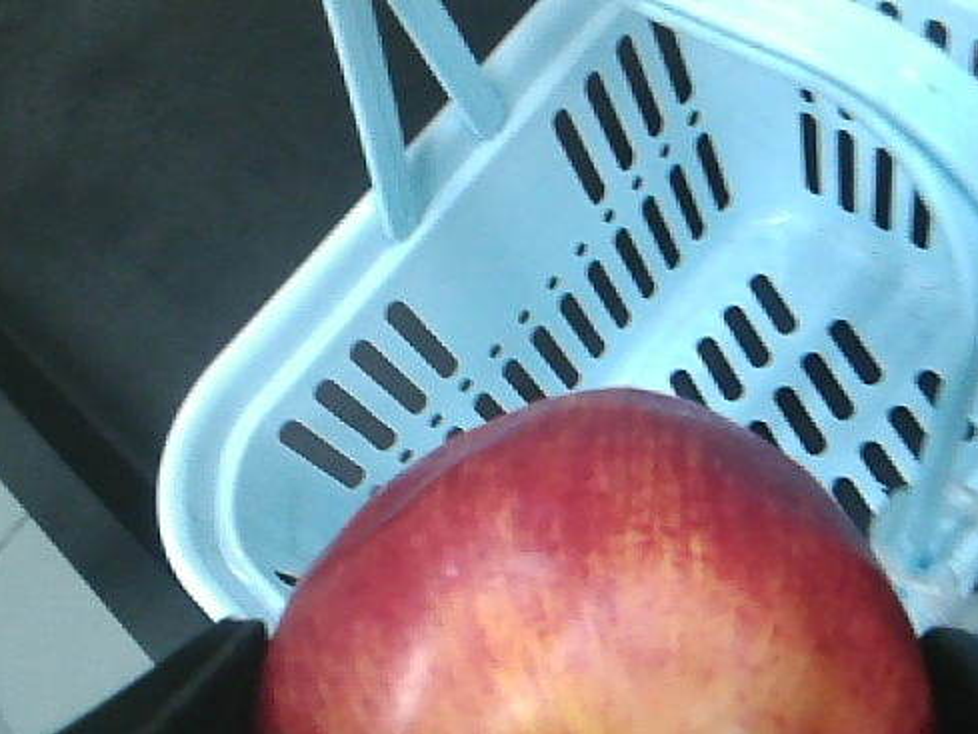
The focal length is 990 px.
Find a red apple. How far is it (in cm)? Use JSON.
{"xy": [593, 709], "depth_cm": 8.7}
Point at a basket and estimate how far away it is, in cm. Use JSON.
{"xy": [905, 235], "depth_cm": 38.9}
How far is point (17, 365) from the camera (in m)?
0.493
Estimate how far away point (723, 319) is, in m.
0.425
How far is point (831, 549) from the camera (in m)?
0.103
